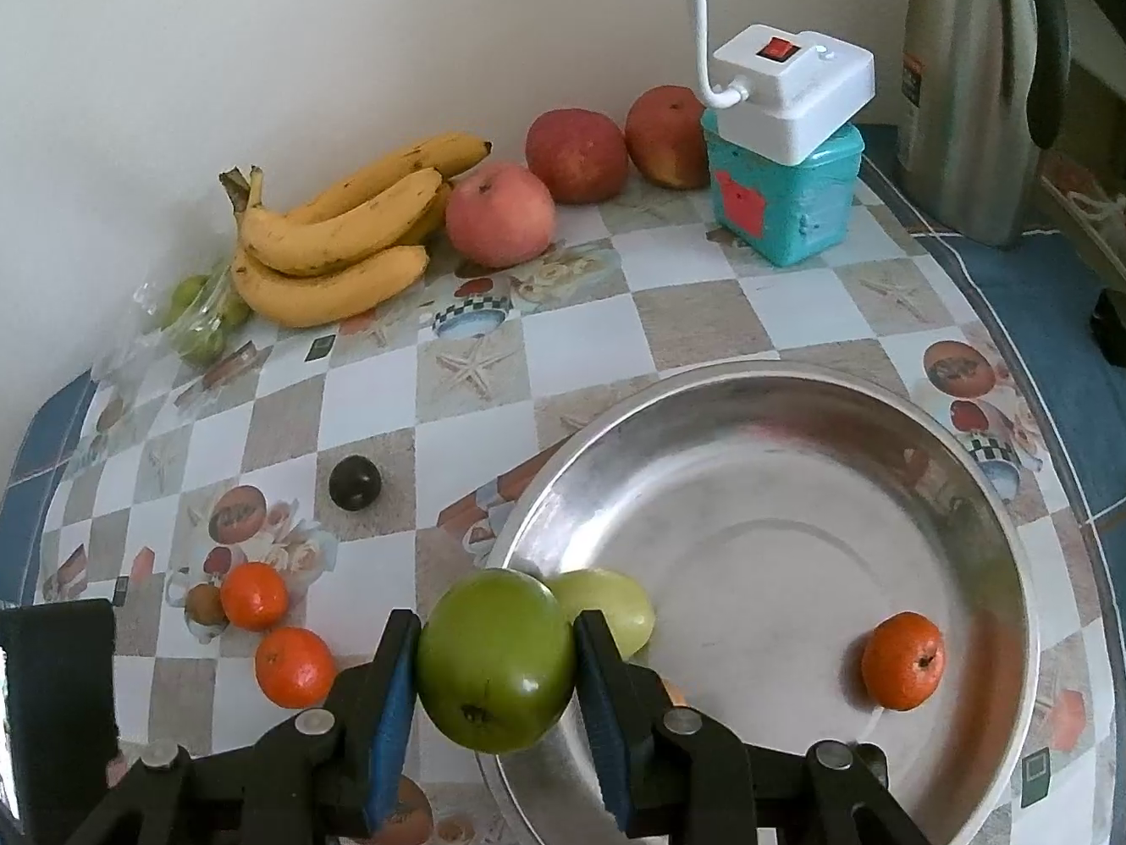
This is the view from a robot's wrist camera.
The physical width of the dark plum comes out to 3.0 cm.
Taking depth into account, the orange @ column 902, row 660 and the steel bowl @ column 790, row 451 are 10.8 cm apart.
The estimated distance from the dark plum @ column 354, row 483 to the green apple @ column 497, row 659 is 17.9 cm.
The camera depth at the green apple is 10.0 cm.
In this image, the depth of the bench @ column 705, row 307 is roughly 26.0 cm.
